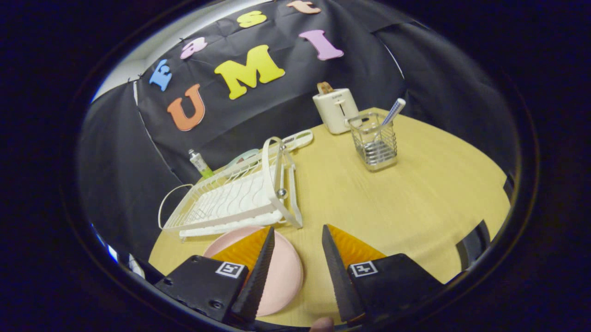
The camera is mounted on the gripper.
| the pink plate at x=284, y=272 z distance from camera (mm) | 154 |
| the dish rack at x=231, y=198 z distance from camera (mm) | 410 |
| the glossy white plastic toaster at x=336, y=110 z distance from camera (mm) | 452 |
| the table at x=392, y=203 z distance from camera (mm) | 189 |
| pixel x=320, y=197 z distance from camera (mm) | 278 |
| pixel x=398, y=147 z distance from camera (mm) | 310 |
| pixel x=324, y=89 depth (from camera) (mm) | 494 |
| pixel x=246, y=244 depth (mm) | 101 |
